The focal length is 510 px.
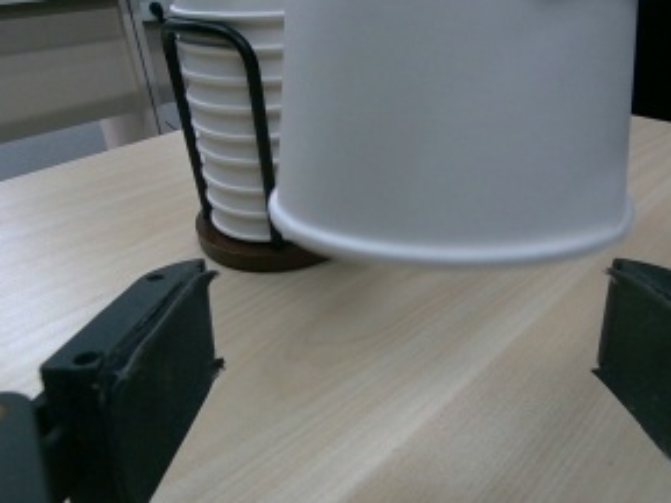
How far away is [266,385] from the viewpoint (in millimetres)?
216

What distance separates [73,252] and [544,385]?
0.278 meters

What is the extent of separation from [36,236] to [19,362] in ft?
0.414

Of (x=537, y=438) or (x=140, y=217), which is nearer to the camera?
(x=537, y=438)

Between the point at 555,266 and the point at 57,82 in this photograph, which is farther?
the point at 57,82

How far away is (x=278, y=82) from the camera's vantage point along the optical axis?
0.239 meters

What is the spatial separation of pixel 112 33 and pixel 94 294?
1302 millimetres

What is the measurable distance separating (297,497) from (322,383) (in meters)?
0.051

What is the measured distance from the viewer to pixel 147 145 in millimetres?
466

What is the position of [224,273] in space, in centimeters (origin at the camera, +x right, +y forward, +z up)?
(-6.1, 28.8, -1.2)

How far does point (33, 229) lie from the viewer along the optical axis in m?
0.349

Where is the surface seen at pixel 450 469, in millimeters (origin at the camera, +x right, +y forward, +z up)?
(41, 176, -77)

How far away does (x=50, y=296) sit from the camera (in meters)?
0.283

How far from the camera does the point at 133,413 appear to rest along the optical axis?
0.070 meters

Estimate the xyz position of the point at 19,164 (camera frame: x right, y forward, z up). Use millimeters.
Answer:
(-862, 1432, 239)

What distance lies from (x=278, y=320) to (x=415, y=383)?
7.7 centimetres

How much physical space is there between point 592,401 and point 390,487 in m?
0.088

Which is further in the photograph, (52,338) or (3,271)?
(3,271)

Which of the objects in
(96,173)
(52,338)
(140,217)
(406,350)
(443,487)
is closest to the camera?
(443,487)

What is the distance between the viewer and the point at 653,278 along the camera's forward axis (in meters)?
0.083

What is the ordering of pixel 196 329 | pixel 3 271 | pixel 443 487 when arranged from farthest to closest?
pixel 3 271
pixel 443 487
pixel 196 329

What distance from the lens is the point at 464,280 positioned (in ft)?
0.868

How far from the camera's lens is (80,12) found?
4.290 ft
